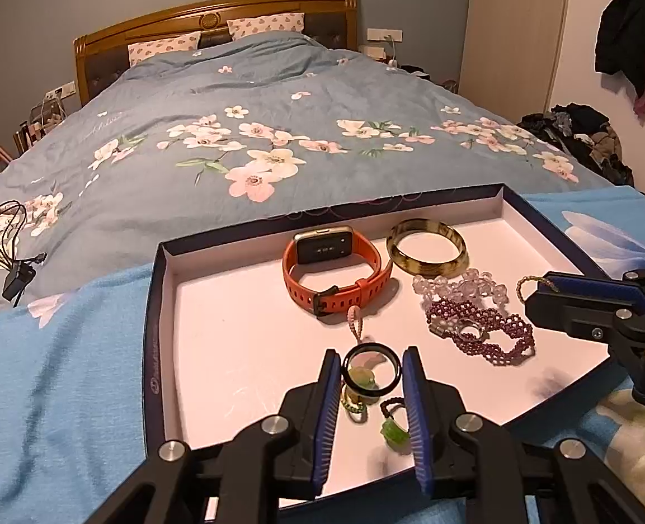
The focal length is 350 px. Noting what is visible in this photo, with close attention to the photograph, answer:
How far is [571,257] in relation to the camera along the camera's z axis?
218mm

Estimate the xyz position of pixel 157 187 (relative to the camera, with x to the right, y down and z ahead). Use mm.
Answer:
(-239, -106, 446)

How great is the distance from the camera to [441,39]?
79.18 inches

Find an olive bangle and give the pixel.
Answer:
(427,249)

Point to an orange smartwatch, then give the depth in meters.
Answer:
[333, 274], 0.242 meters

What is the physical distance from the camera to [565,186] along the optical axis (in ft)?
1.73

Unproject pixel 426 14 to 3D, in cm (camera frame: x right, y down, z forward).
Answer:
(65.2, -173.6, 186.6)

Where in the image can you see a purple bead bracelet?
(484, 330)

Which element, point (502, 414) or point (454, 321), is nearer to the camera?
point (502, 414)

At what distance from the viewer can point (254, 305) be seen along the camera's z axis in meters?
0.22

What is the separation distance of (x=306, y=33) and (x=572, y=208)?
1931 mm

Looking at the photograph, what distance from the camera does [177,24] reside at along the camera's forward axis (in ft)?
5.01

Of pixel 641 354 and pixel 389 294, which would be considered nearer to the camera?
pixel 641 354

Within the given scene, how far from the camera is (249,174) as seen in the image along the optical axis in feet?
1.56

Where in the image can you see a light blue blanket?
(48, 358)

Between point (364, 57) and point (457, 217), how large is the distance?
1597 mm

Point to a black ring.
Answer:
[371, 367]

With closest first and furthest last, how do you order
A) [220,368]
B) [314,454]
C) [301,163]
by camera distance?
[314,454], [220,368], [301,163]

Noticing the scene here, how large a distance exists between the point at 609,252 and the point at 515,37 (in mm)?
2095

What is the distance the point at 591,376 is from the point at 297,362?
17.1 cm

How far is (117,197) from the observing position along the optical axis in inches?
17.33

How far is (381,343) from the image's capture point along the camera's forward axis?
196 millimetres
